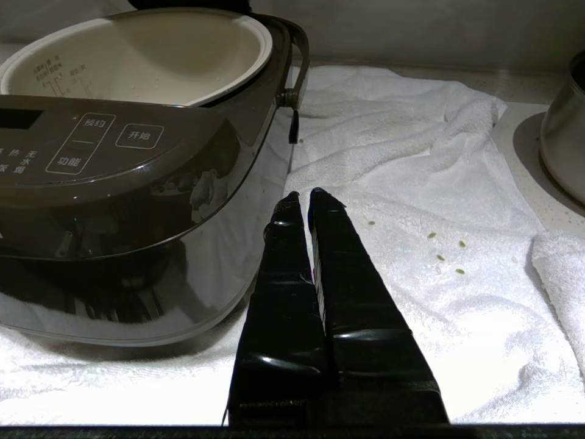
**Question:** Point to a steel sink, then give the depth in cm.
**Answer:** I can't see the steel sink here.

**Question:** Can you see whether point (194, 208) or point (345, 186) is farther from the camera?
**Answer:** Point (345, 186) sits farther back.

